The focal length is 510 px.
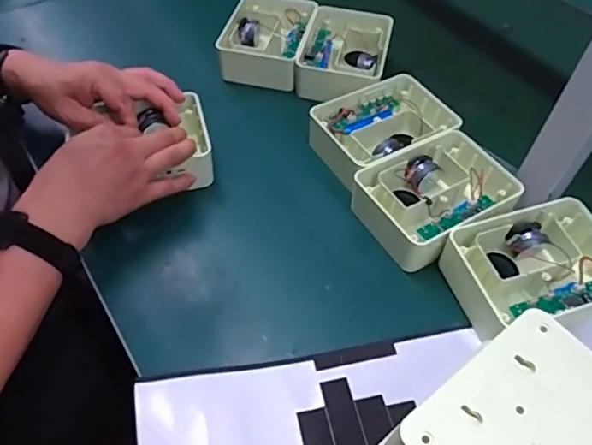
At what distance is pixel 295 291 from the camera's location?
48.8 centimetres

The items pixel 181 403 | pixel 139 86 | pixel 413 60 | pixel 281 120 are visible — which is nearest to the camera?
pixel 181 403

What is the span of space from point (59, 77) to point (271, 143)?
24.2cm

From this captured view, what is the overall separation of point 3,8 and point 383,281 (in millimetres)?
705

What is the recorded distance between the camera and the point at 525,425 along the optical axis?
0.990 feet

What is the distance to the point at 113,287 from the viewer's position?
47.7cm

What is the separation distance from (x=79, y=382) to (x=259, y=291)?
27.4cm

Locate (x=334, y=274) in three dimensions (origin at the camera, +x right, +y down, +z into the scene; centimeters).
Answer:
(3.7, 5.1, 50.4)

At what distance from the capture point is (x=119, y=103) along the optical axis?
1.723 ft

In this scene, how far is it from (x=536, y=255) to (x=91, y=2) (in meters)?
0.746

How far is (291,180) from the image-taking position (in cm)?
59.5

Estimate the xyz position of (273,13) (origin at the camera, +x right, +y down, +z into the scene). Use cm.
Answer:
(-3.0, -28.1, 69.1)

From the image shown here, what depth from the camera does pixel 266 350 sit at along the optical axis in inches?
17.70

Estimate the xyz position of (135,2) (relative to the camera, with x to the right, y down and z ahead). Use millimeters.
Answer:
(-254, -348, 815)

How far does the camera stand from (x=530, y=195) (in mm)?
510

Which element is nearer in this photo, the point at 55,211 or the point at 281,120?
the point at 55,211

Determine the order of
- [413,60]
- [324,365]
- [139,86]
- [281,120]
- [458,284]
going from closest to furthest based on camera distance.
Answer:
[324,365]
[458,284]
[139,86]
[281,120]
[413,60]

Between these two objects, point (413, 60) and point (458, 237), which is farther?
point (413, 60)

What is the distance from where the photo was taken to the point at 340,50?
2.173 feet

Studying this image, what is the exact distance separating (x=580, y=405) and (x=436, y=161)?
12.03 inches

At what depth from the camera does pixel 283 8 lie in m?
0.704

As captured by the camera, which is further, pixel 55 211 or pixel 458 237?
pixel 458 237

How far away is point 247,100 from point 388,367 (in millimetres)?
389
